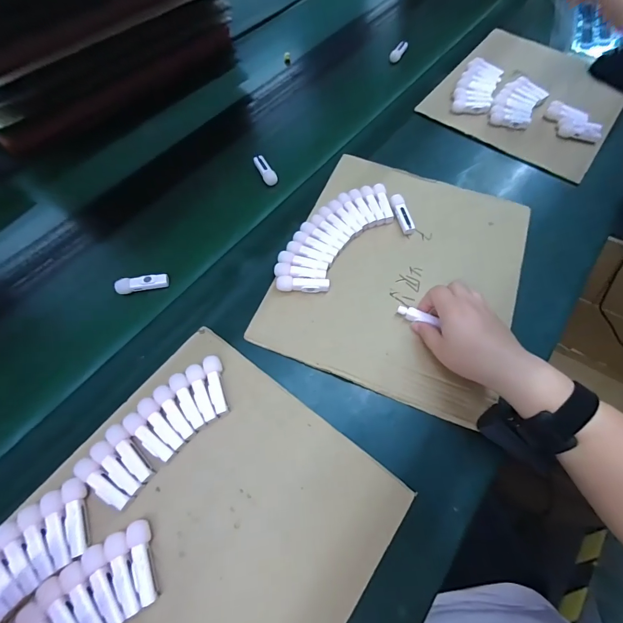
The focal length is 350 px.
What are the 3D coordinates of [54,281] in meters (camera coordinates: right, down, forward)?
(-0.336, -0.039, 0.458)

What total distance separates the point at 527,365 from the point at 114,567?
0.405 metres

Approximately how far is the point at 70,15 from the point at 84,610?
0.780 metres

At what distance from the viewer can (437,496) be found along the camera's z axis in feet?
1.133

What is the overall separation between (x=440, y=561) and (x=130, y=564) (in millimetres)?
277

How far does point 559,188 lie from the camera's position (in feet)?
1.751

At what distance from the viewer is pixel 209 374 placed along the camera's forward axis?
1.251 ft

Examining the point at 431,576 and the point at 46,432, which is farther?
the point at 46,432

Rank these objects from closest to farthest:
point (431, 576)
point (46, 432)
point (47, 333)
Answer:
1. point (431, 576)
2. point (46, 432)
3. point (47, 333)

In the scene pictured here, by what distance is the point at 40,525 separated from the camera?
314 mm

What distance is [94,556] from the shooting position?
12.07 inches

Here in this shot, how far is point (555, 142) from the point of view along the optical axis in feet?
1.907

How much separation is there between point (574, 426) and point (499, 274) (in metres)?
0.228

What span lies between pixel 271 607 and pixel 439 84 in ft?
2.588

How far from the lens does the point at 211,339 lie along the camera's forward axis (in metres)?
0.412

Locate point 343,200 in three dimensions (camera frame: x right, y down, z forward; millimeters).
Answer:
(45, -157, 495)

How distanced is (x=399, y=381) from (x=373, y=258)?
6.62 inches

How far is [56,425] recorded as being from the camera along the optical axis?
38.0cm

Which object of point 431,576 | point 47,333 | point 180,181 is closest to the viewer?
point 431,576

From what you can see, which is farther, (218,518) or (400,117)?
(400,117)

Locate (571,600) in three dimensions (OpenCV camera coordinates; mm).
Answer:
(636, 706, 856)

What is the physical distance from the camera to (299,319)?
0.430m

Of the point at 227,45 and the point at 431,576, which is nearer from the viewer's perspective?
the point at 431,576
